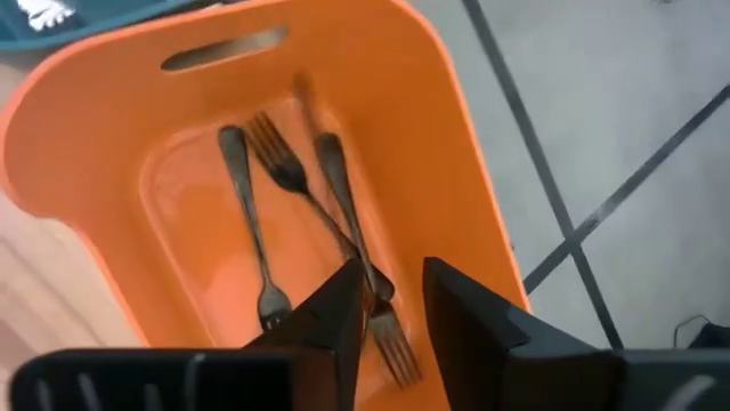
How long is a straight line from the fingertips to the silver fork at <383, 323>? (Unit: cm)
Right now, the silver fork at <383, 323> is 20.6cm from the gripper tips.
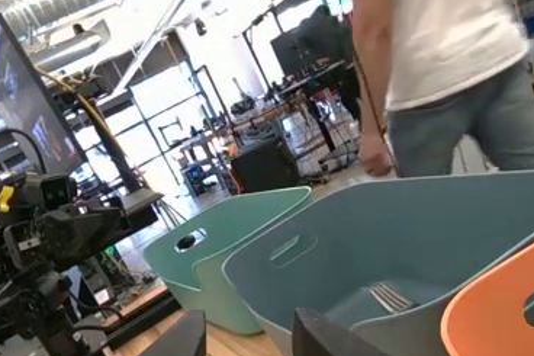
How long is a straight line from the fingertips to the blue bin at <414, 234>? (Unit: cm)
Right now, the blue bin at <414, 234> is 39.7cm from the gripper tips.
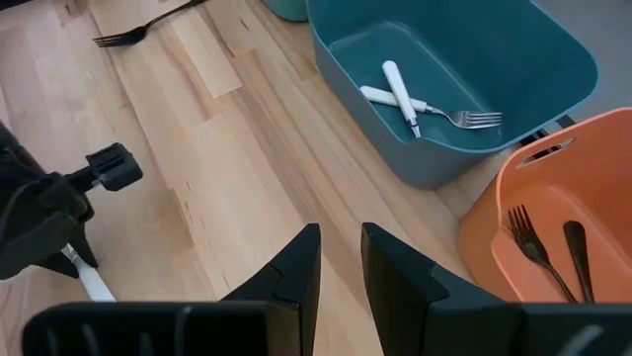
How long is a straight line from the fingertips to the orange bin at <571, 184>? (Unit: cm)
Right now, the orange bin at <571, 184> is 35.5cm from the gripper tips.
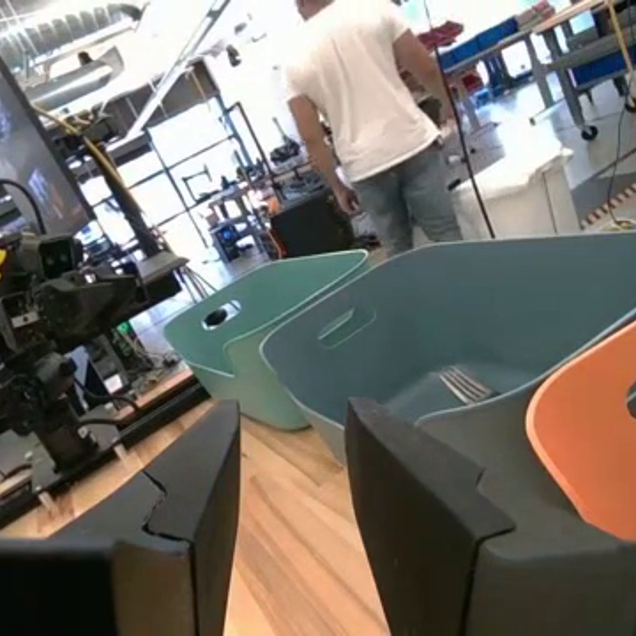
How long is a straight line from the fingertips to the blue bin at <490, 308>? (Unit: cm)
Right now, the blue bin at <490, 308> is 39.8cm from the gripper tips.
